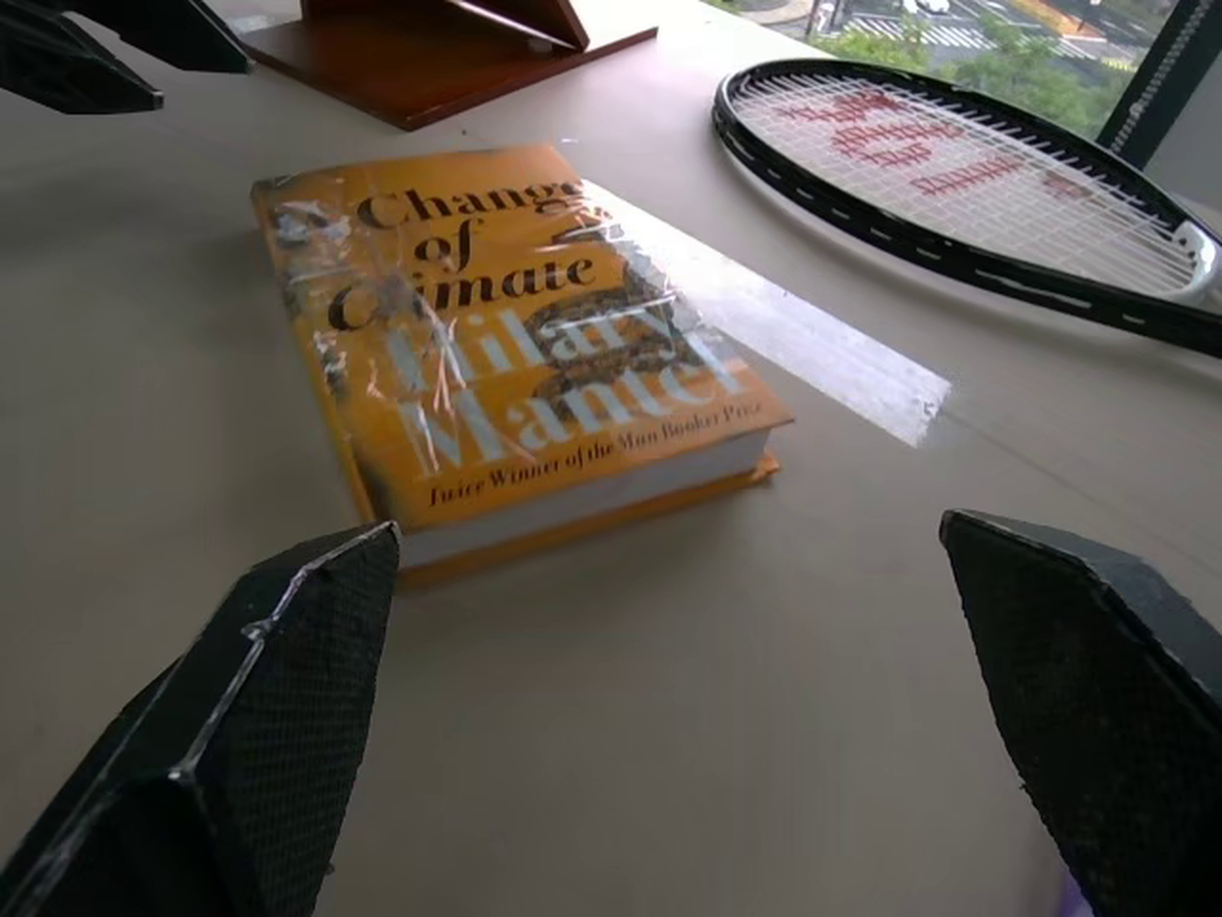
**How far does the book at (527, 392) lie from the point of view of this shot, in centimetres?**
Approx. 25.6 centimetres.

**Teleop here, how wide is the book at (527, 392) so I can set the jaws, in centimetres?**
Approx. 14.2 centimetres.

